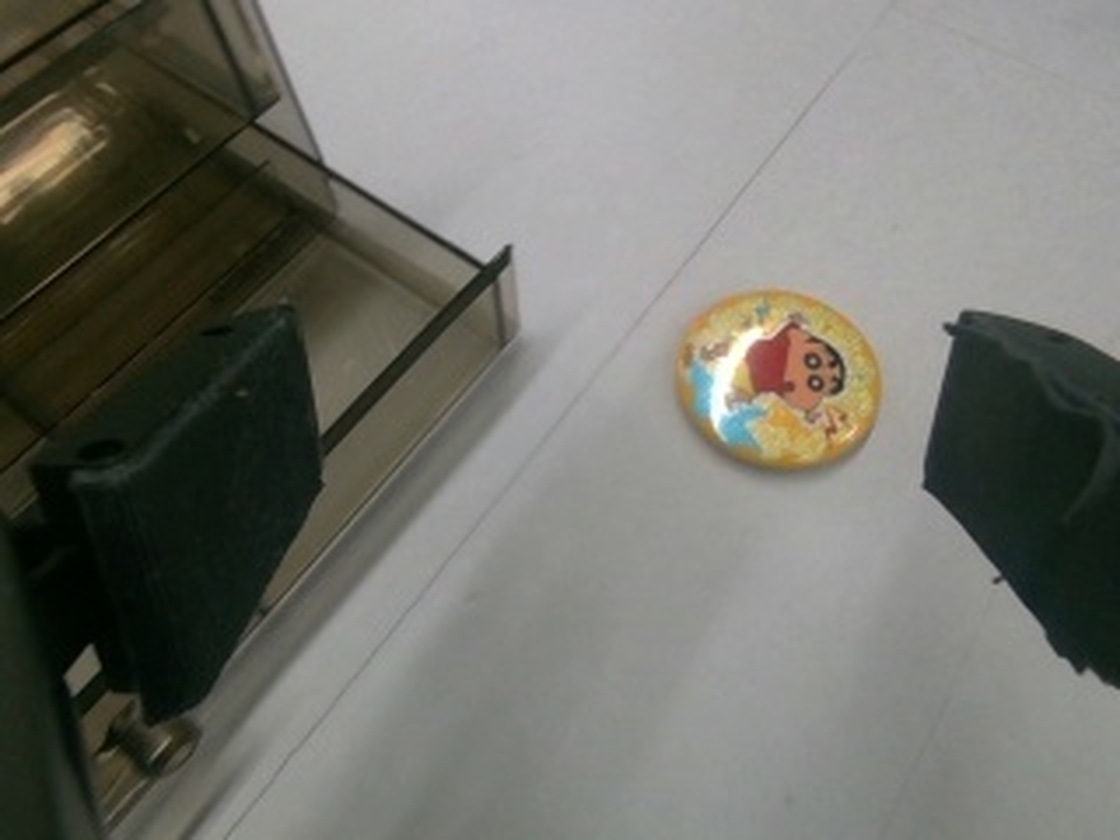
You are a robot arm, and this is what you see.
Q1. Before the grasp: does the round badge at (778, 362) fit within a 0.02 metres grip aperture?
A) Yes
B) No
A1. B)

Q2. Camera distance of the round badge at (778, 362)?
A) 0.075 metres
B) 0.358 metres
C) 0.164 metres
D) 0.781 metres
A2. C)

